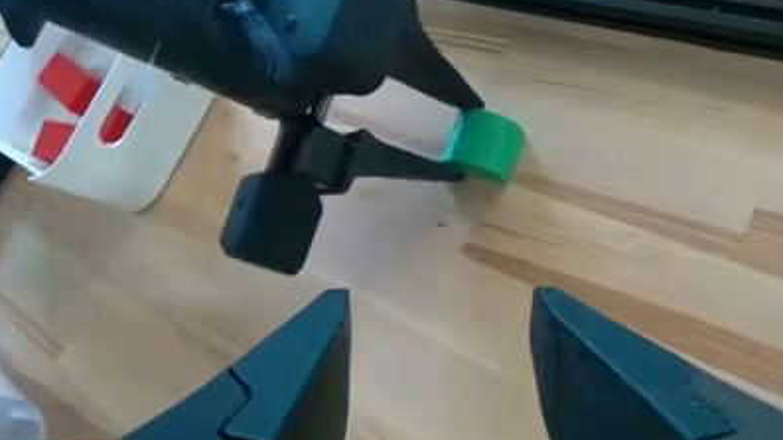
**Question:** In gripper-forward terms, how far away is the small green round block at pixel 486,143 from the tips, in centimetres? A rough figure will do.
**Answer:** 22

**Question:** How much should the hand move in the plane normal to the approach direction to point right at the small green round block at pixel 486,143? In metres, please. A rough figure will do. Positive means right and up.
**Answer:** [0.04, -0.03]

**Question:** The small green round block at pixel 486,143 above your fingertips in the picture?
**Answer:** yes

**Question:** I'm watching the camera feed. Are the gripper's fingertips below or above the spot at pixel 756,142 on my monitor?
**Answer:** below

